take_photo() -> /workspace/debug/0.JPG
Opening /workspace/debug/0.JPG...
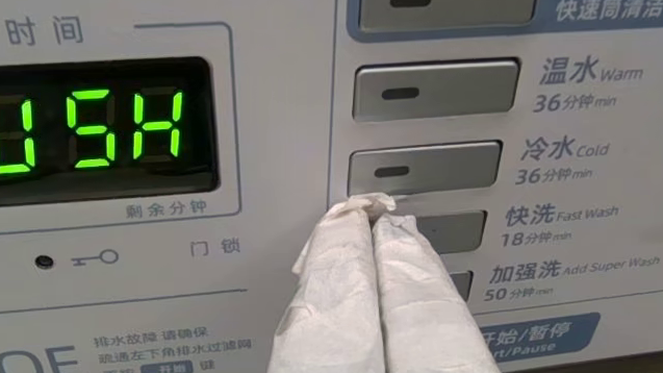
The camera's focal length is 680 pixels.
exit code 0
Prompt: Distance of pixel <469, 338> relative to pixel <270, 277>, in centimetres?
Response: Just about 4.4 cm.

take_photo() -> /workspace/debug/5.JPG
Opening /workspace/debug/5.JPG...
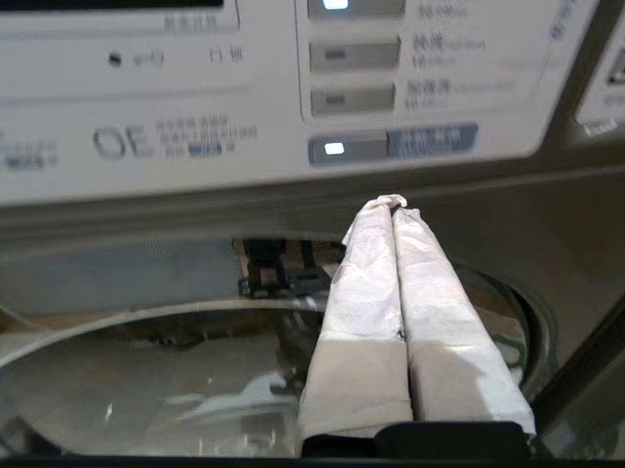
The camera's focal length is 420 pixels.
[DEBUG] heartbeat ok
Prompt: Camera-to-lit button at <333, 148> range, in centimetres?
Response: Roughly 14.3 cm.

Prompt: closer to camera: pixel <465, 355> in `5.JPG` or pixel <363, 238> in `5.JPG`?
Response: Closer: pixel <465, 355> in `5.JPG`

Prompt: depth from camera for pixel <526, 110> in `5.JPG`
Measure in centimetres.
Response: The depth is 14.8 cm.

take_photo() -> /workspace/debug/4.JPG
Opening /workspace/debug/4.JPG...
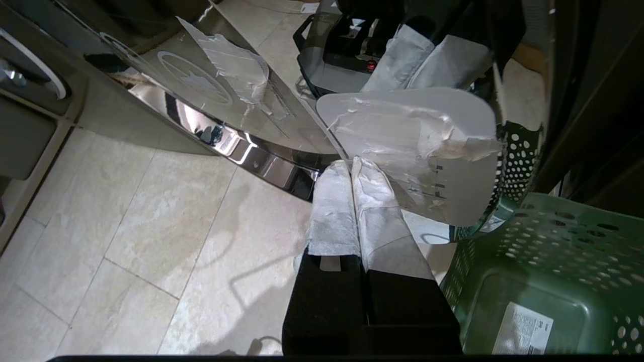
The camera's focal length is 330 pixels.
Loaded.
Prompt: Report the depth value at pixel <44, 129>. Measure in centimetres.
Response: Looks like 120.5 cm.

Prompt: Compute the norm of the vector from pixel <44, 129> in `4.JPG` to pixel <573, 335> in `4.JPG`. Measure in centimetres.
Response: ~165.6 cm

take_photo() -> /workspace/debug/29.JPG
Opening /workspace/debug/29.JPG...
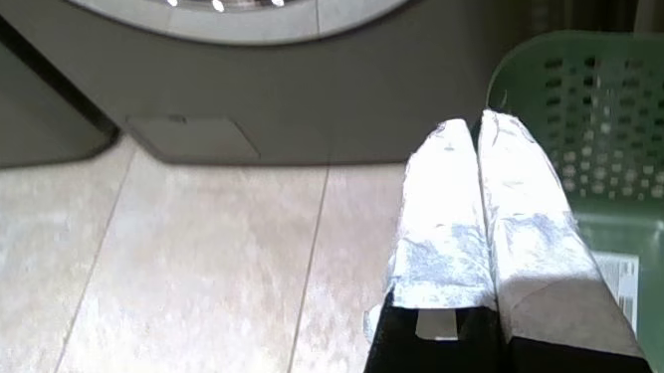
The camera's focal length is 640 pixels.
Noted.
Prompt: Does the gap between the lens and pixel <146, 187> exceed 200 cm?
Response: no

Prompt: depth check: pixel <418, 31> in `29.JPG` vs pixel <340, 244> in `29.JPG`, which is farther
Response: Probably pixel <340, 244> in `29.JPG`.

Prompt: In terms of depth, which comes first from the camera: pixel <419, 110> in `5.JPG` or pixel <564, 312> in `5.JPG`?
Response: Going with pixel <419, 110> in `5.JPG`.

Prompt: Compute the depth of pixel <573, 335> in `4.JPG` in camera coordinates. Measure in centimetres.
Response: 53.8 cm.

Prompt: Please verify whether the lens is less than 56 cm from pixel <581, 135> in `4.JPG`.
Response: yes

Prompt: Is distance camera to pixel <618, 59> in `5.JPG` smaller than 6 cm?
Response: no

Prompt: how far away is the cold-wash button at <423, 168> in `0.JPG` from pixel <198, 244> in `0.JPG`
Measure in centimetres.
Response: Approximately 4.1 cm.

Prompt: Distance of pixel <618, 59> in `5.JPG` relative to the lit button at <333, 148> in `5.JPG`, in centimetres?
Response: About 11.1 cm apart.

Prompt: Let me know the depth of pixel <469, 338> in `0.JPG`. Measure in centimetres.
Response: 9.7 cm from the camera.

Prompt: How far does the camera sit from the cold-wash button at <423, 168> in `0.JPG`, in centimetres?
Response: Maybe 11.7 cm.

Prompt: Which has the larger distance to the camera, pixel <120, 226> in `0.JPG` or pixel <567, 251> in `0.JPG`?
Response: Pixel <567, 251> in `0.JPG`, by depth.

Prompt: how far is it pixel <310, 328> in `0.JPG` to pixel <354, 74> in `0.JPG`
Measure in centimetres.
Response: Approximately 3.8 cm.

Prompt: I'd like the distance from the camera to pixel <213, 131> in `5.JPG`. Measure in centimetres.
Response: 13.4 cm, roughly.

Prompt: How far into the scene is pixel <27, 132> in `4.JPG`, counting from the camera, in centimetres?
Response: Approximately 116.3 cm.

